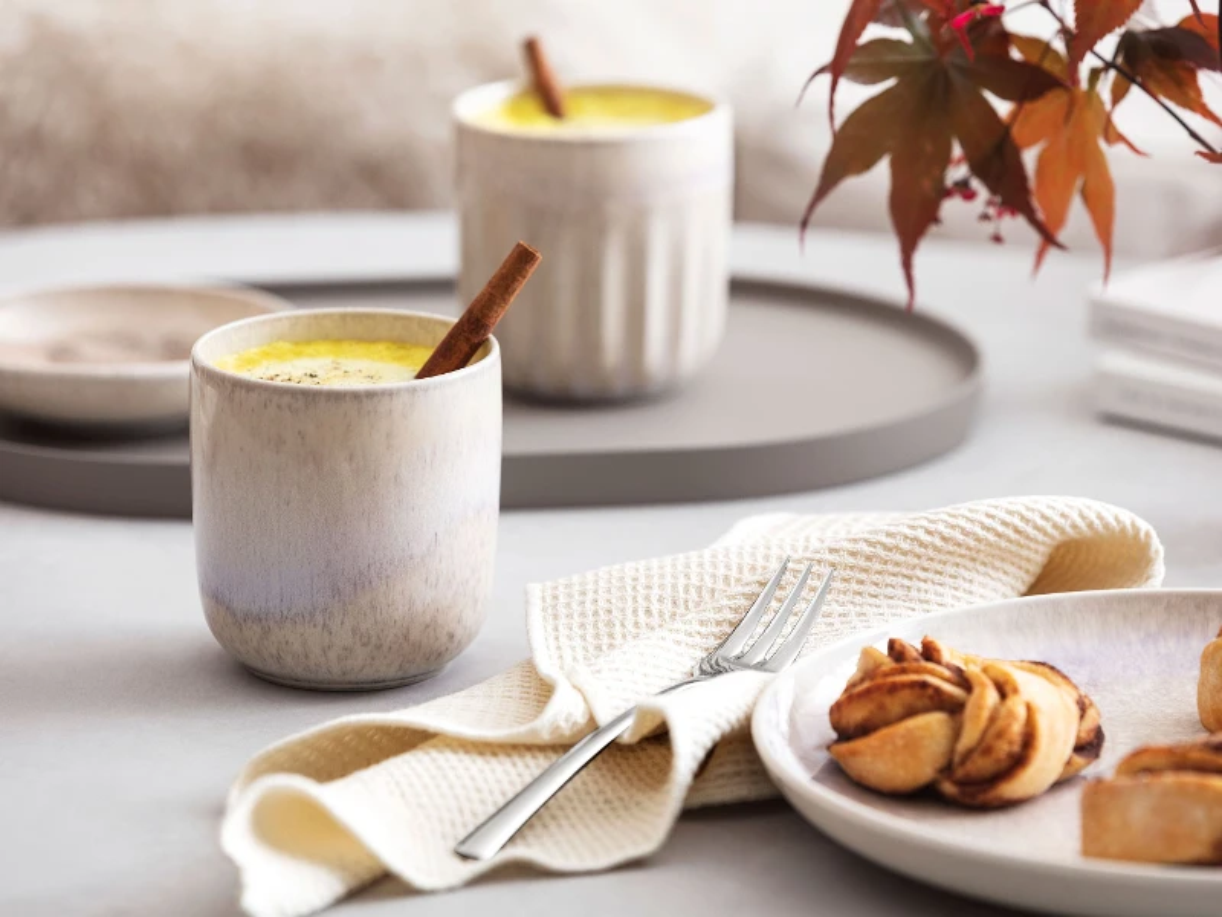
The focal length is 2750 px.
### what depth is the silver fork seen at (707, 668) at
Around 25.3 inches.

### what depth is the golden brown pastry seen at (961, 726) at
Around 22.7 inches.

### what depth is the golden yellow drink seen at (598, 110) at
Around 37.2 inches.

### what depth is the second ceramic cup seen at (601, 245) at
Around 34.1 inches.

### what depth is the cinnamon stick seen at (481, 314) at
Around 26.1 inches.

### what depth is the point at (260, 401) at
Around 25.1 inches.

